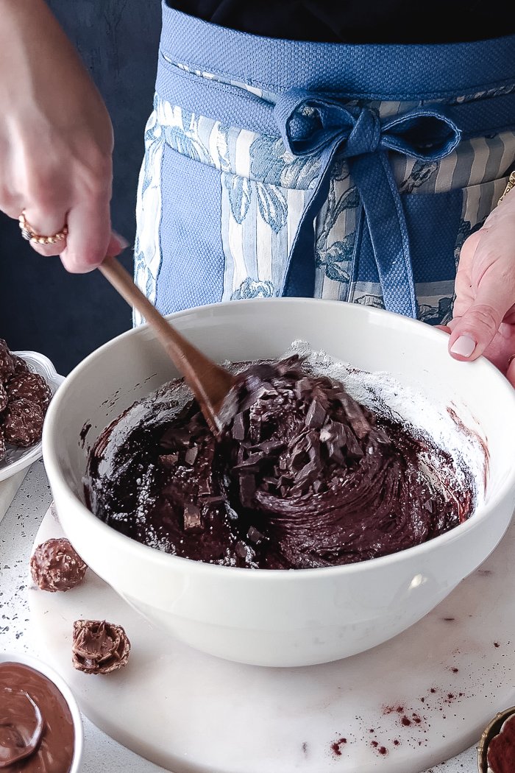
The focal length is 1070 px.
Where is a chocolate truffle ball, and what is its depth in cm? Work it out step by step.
Position in the image: (98, 646)
Endpoints: (73, 638), (128, 655)
Size in pixels = √((128 − 73)² + (655 − 638)²) = 58 px
Actual size ≈ 2.8 cm
Depth = focal length × actual size / size in pixels = 1070 × 2.8 / 58 = 51.7 cm
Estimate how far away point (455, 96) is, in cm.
66.8
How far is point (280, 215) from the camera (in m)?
0.711
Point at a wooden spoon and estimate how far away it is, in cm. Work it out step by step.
Position in the image: (176, 346)
Endpoints: (106, 258), (220, 428)
Size in pixels = √((220 − 106)² + (428 − 258)²) = 205 px
Actual size ≈ 11.4 cm
Depth = focal length × actual size / size in pixels = 1070 × 11.4 / 205 = 59.5 cm
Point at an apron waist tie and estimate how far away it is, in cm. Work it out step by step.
Position in the image: (368, 174)
Endpoints: (332, 97), (406, 315)
Size in pixels = √((406 − 332)² + (315 − 97)²) = 230 px
Actual size ≈ 14.5 cm
Depth = focal length × actual size / size in pixels = 1070 × 14.5 / 230 = 67.5 cm
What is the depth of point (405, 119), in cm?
65.4
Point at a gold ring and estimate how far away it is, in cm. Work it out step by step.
Position in the image: (40, 236)
Endpoints: (19, 226), (63, 240)
Size in pixels = √((63 − 19)² + (240 − 226)²) = 46 px
Actual size ≈ 2.4 cm
Depth = focal length × actual size / size in pixels = 1070 × 2.4 / 46 = 55.8 cm
